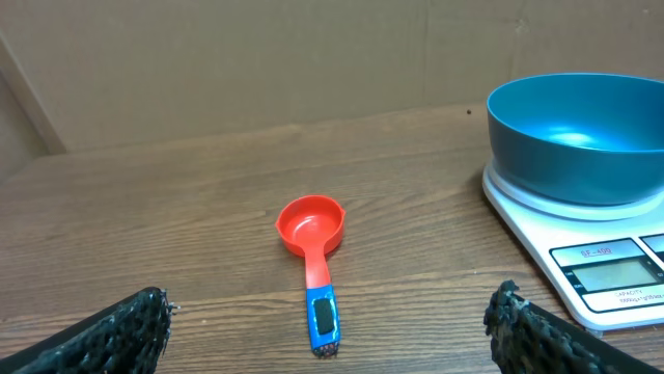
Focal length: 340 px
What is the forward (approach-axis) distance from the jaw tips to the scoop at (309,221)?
22.1 centimetres

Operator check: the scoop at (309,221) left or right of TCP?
left

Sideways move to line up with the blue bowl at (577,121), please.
right 26.1 centimetres

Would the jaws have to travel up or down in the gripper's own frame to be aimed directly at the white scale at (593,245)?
down

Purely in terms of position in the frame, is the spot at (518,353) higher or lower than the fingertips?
lower

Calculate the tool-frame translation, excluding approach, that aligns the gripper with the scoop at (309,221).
left 2.4 centimetres, then down 10.9 centimetres

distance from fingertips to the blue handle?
17.1 centimetres

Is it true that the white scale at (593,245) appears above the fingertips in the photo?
yes

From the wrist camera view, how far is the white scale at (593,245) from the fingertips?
26.8 centimetres

